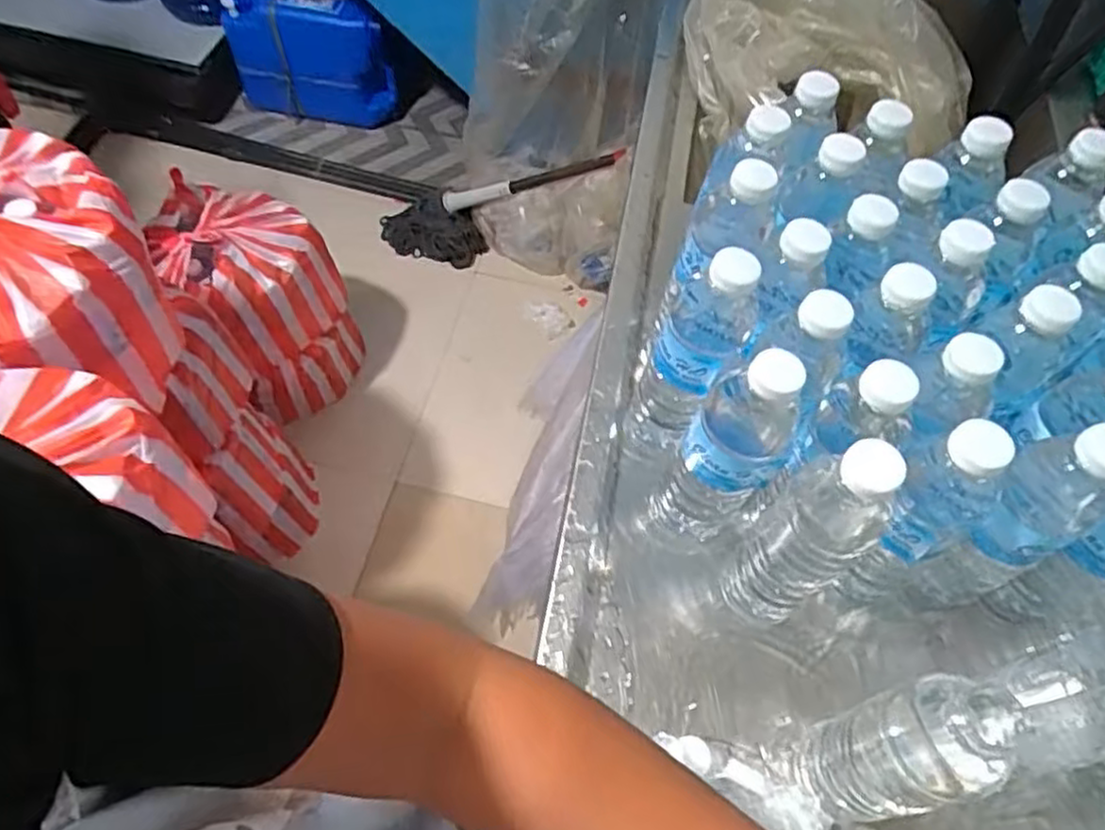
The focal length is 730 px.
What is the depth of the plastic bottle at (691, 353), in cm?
54.1
